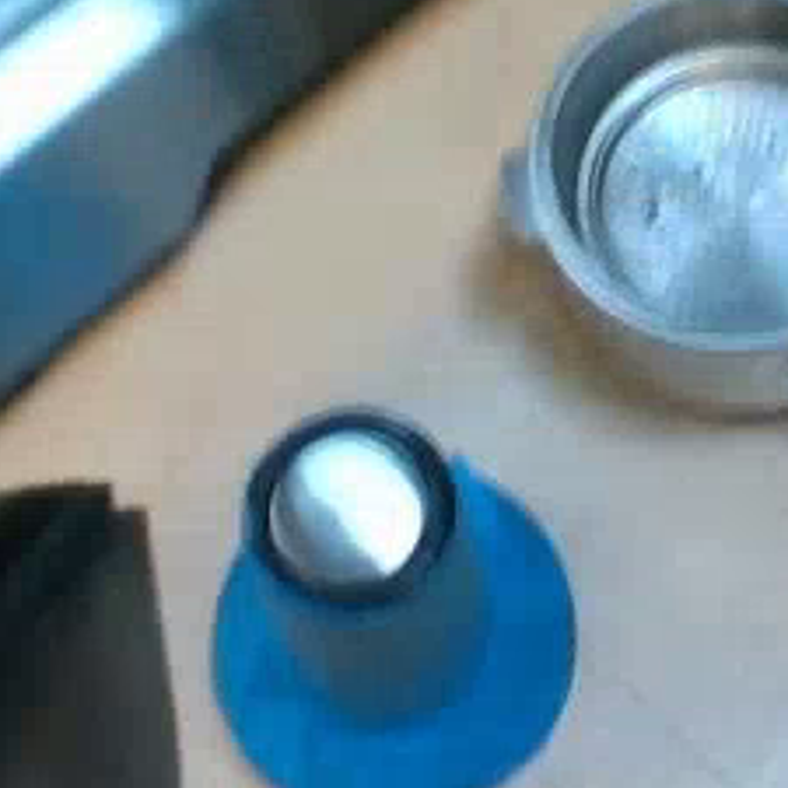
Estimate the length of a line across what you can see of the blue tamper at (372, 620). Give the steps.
Actual span: about 5.0 cm
Opposite edges: (226, 583), (571, 672)
Span in pixels = sqrt((571 - 226)^2 + (672 - 583)^2) = 356 px
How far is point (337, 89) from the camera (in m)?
0.347
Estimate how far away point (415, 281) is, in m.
0.331
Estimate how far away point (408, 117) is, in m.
0.345
